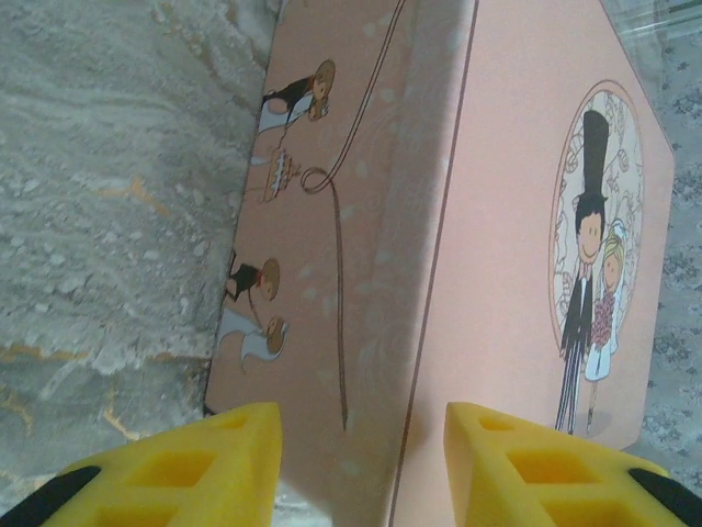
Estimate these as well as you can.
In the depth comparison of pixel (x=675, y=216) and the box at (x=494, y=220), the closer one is the box at (x=494, y=220).
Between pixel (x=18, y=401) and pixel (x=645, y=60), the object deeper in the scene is pixel (x=645, y=60).
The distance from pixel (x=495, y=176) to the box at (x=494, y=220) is 1cm.
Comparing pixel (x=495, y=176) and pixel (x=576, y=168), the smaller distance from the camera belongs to pixel (x=495, y=176).
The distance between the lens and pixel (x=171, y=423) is 14cm.
